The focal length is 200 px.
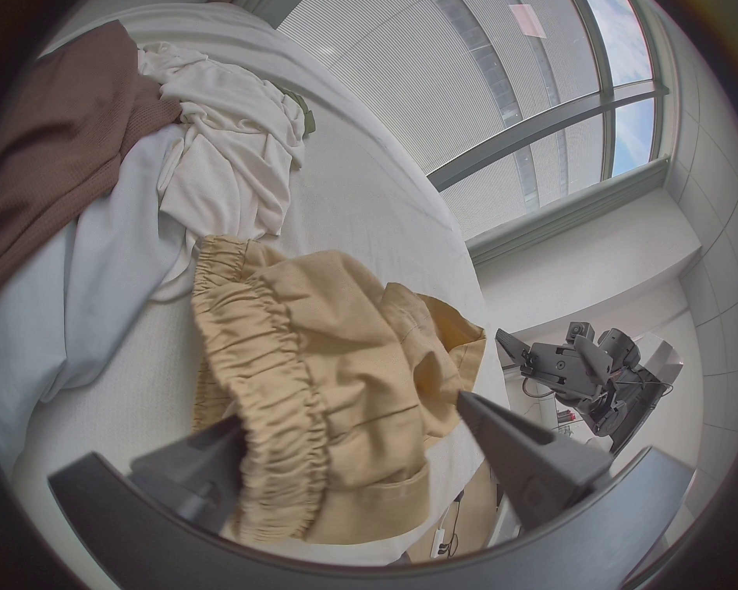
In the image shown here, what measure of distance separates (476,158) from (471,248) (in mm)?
809

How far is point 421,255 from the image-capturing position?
45.8 cm

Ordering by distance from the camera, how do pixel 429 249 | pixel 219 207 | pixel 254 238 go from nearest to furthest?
pixel 219 207 → pixel 254 238 → pixel 429 249

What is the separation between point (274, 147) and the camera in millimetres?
157

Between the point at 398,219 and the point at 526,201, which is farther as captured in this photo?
the point at 526,201

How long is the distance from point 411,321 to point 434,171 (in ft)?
4.930

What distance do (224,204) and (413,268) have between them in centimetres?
33.7

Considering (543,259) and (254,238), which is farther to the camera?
(543,259)

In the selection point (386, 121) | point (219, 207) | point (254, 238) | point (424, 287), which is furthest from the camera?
point (386, 121)

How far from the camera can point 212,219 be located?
0.115 metres

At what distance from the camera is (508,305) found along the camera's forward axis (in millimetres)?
1706

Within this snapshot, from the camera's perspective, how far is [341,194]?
291mm

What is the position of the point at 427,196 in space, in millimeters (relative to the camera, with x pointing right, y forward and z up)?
(261, 824, 436)

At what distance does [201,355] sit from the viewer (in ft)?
0.329

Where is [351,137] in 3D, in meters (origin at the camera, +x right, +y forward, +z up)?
(-0.041, 0.406, 0.375)

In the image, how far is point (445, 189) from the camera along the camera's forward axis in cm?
130.7

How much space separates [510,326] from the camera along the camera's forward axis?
5.478 ft

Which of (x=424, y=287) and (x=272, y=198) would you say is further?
(x=424, y=287)

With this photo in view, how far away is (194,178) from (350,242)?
193 millimetres

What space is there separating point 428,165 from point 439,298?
1218 millimetres

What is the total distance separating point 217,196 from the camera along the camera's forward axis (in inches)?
4.56

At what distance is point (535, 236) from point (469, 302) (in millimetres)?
1555

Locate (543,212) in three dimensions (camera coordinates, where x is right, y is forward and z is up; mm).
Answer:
(1482, 1312, 697)
